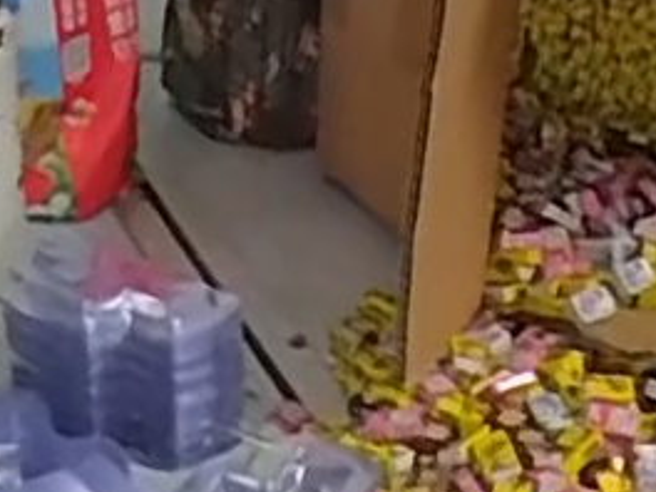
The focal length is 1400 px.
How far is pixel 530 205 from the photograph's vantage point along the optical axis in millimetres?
832

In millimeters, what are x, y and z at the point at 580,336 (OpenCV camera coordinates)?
(132, 47, 726)

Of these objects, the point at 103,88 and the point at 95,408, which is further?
the point at 103,88

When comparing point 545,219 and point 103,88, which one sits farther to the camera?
point 103,88

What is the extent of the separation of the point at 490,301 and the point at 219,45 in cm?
37.4

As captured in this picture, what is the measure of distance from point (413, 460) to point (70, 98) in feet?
1.311

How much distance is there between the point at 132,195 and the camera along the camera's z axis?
3.289ft

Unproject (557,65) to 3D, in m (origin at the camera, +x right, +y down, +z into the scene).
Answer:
(0.176, -0.138, 1.080)

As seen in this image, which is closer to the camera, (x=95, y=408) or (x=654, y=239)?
(x=95, y=408)

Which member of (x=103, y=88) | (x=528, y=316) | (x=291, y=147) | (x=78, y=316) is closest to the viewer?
(x=78, y=316)

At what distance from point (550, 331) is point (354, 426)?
0.130m

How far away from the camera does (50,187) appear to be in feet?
3.095

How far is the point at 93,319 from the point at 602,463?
0.252 meters

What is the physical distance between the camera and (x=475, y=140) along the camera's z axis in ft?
2.530

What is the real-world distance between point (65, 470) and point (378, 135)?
55.7 centimetres

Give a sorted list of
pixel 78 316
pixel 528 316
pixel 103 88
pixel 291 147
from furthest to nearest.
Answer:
pixel 291 147
pixel 103 88
pixel 528 316
pixel 78 316

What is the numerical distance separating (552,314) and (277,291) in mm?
197

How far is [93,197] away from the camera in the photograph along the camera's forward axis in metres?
0.967

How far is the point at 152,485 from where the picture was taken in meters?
0.673

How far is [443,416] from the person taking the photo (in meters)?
0.677

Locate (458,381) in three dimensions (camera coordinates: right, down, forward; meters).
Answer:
(0.065, 0.068, 0.698)

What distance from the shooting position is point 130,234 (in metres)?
0.926

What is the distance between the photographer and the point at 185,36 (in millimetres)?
1080
